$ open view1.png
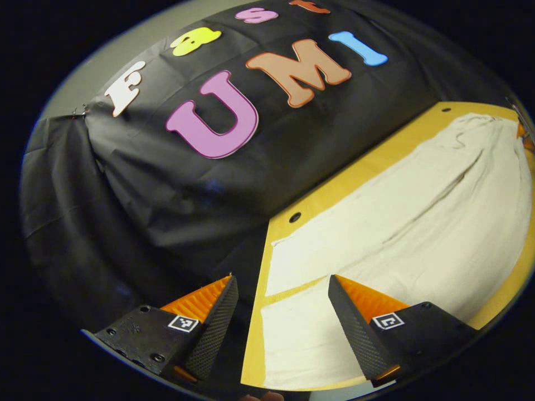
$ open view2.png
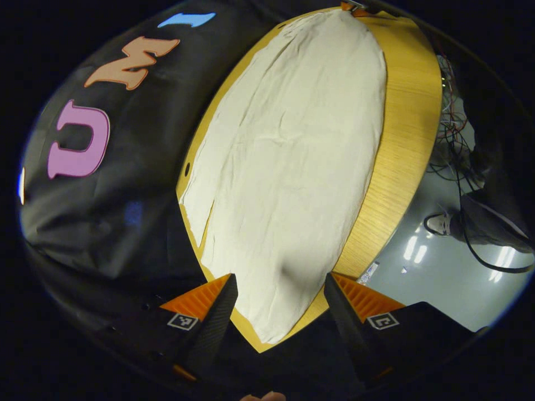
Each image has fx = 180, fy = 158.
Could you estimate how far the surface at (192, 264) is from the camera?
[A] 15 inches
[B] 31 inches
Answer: B
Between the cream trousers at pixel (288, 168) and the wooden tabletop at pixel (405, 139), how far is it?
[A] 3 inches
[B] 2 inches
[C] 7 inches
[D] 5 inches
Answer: D
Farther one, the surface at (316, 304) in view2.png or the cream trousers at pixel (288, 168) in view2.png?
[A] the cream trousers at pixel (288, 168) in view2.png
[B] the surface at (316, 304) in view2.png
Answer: A
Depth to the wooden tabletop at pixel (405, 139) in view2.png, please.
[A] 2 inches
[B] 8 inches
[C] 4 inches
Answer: C
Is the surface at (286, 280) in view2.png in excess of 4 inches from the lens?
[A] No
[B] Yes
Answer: B
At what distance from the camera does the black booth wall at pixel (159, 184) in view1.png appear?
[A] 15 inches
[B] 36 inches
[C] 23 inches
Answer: C
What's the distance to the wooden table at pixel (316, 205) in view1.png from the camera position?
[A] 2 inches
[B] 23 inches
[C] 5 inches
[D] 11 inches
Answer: B
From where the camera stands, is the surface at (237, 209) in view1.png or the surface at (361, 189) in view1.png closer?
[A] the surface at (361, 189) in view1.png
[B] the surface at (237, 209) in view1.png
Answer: A
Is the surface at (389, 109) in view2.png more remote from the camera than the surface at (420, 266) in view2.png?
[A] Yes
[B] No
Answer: B
